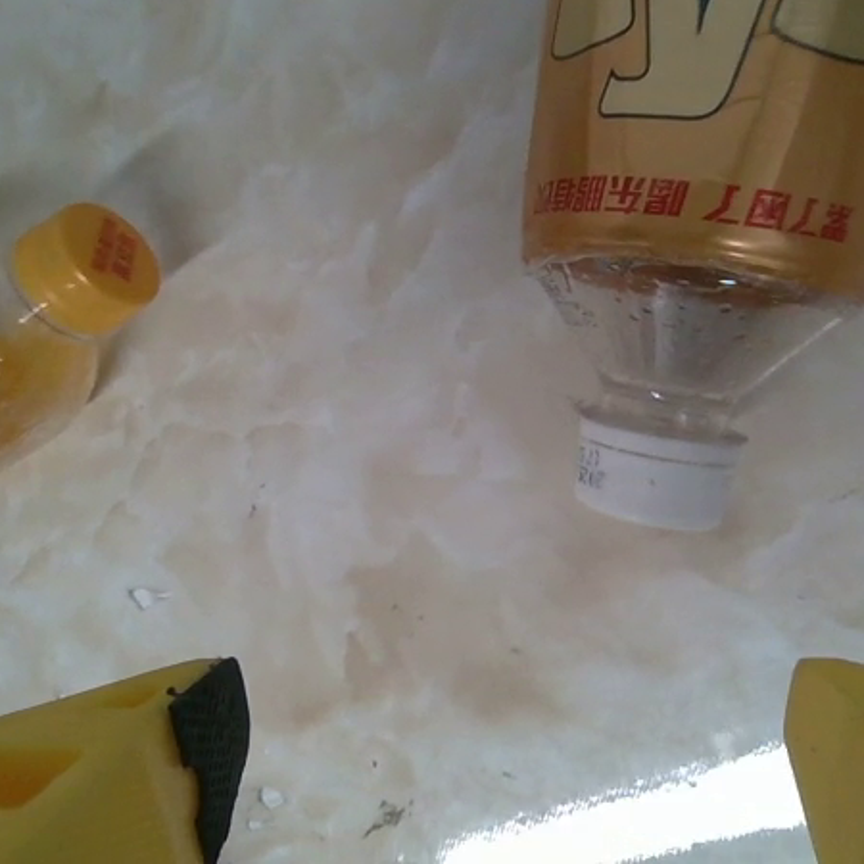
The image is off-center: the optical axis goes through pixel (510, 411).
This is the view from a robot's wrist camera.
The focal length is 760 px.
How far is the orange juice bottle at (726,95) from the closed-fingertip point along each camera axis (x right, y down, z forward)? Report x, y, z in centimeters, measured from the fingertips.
(3.1, -8.1, 1.6)

